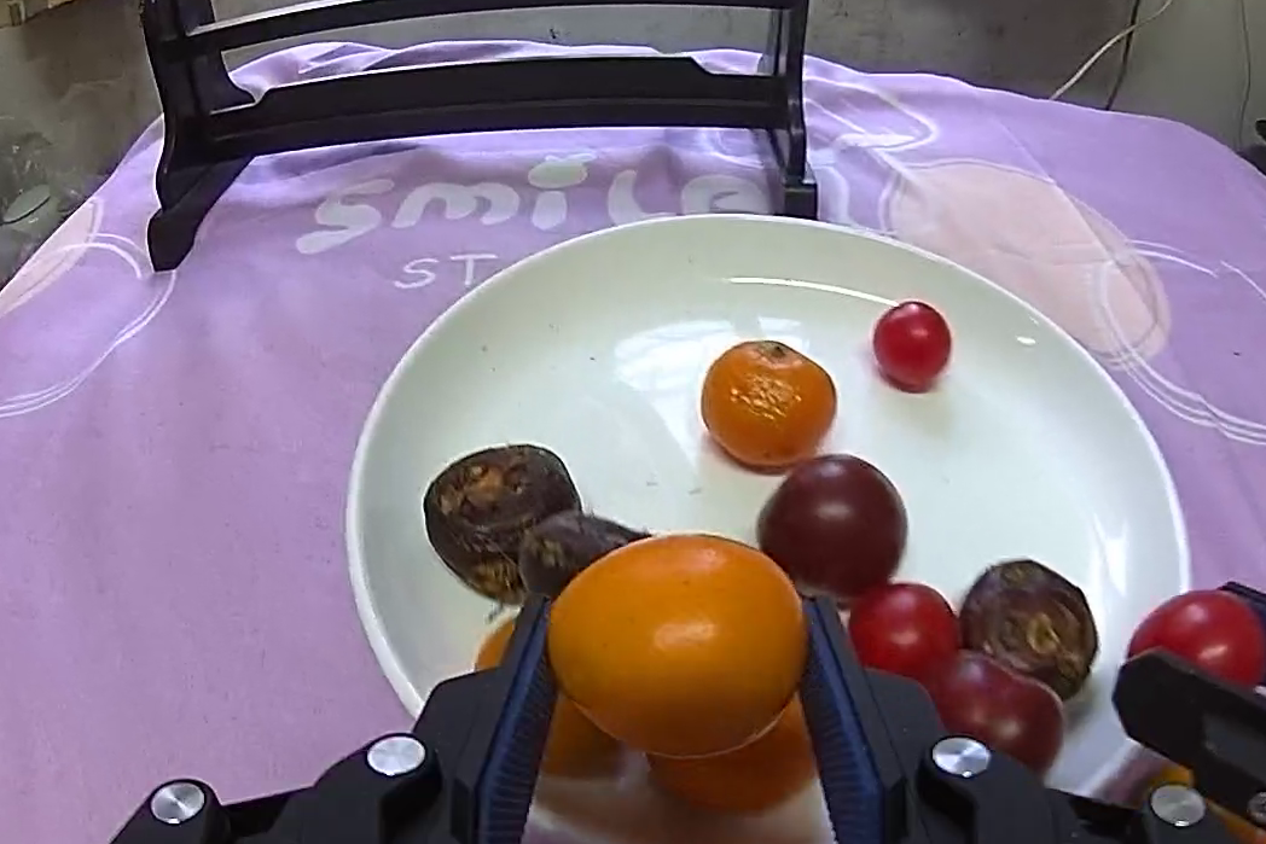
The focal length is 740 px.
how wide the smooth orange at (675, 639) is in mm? approx. 38 millimeters
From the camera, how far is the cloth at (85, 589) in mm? approx. 190 millimeters
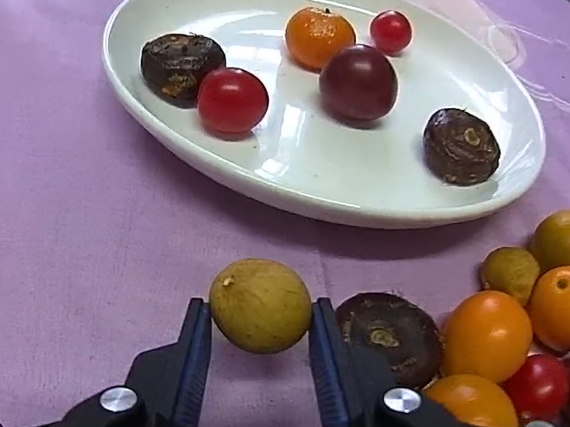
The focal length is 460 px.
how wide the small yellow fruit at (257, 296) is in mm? approx. 26 millimeters
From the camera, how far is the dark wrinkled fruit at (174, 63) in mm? approx. 215 millimeters
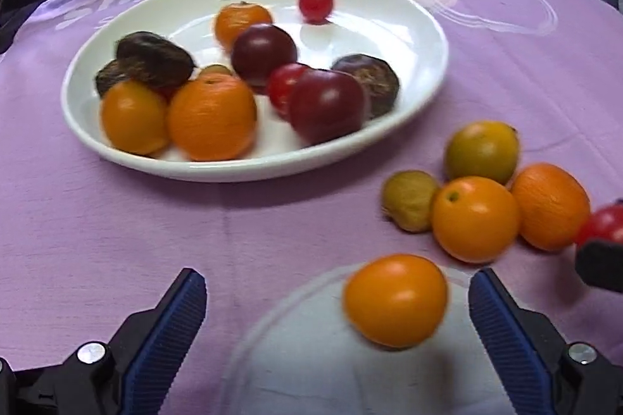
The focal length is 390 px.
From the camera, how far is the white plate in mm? approx. 295 millimeters
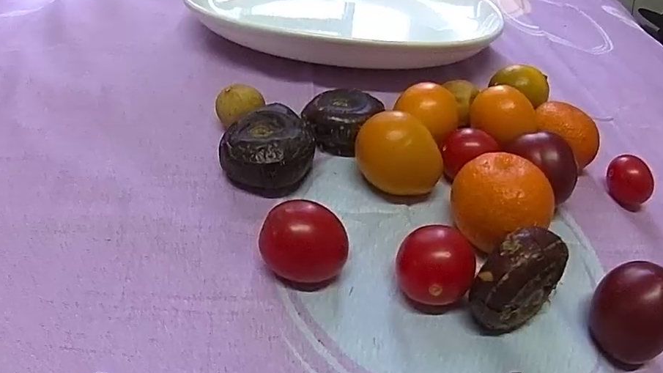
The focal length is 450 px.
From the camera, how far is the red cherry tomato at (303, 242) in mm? approx. 154 millimeters
